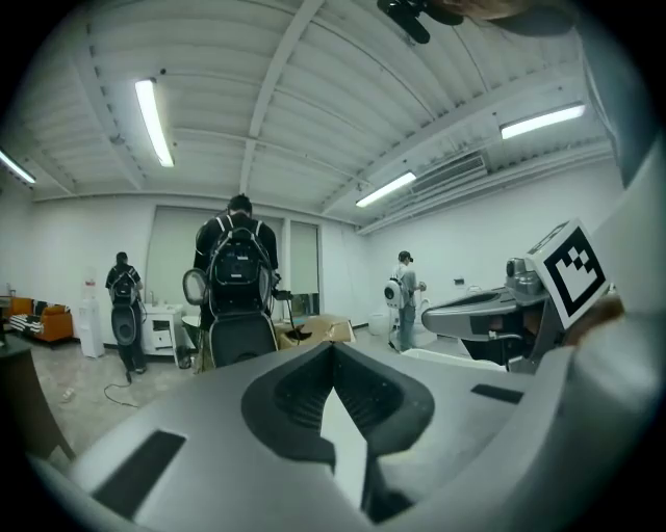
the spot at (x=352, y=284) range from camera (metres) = 4.18
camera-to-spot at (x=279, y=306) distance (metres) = 3.20
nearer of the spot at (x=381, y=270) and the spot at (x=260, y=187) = spot at (x=260, y=187)
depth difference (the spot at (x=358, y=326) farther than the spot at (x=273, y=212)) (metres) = 0.88
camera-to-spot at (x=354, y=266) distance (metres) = 4.29
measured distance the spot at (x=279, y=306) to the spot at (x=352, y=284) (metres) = 1.96
